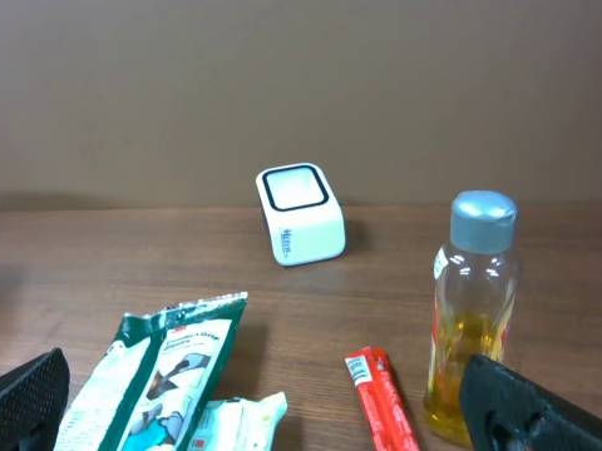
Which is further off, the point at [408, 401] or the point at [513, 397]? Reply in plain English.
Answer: The point at [408, 401] is the farther one.
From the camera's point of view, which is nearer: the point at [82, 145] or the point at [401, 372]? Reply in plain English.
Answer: The nearer one is the point at [401, 372].
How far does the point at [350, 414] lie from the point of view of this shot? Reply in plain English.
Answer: The camera is 29.9 cm from the point at [350, 414].
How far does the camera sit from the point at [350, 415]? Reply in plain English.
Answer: I'd say 29.9 cm.
